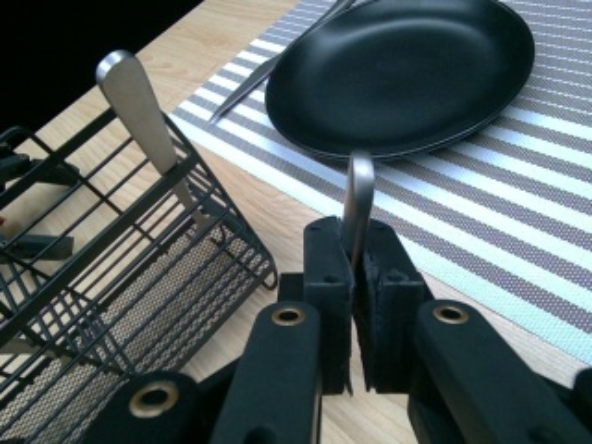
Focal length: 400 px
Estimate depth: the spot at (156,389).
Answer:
Estimated at 5.7 cm.
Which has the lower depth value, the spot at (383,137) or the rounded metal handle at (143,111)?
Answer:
It's the rounded metal handle at (143,111).
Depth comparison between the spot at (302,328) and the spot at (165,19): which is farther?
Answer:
The spot at (165,19).
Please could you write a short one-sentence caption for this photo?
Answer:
A black gripper holds a metal utensil near a dark plate on a striped placemat.
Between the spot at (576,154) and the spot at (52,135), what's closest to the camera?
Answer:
The nearer one is the spot at (576,154).
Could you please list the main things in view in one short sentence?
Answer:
In view are a black plate, a striped placemat, a black wire rack, metal utensils, a wooden surface and a black gripper.
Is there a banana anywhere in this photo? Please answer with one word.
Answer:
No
